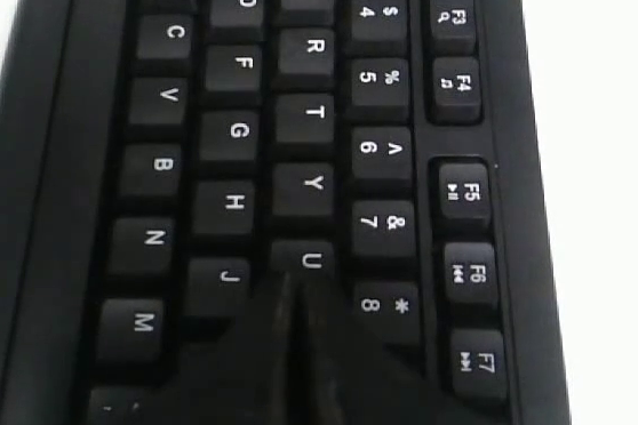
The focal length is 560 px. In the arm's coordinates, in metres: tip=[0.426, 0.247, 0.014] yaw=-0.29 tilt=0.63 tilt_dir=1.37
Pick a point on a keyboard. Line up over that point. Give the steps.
Keyboard: at (230, 107)
Going straight down, the gripper lands at: (297, 340)
Gap right in the picture ≈ -0.018 m
Gap up in the picture ≈ 0.058 m
Picture right, in the arm's axes = (cos(yaw), sin(yaw)) = (cos(-0.29), sin(-0.29)) = (0.958, -0.286)
Picture up, in the arm's axes = (-sin(yaw), cos(yaw)) = (0.286, 0.958)
Move = gap right * picture right + gap up * picture up = -0.018 * (0.958, -0.286) + 0.058 * (0.286, 0.958) = (-0.001, 0.061) m
Goal = tip + move = (0.426, 0.247) + (-0.001, 0.061) = (0.425, 0.308) m
Distance to move = sqrt((-0.001)^2 + 0.061^2) = 0.061 m
Lined up before the move (within 0.02 m)? 0.061 >= 0.02, so no
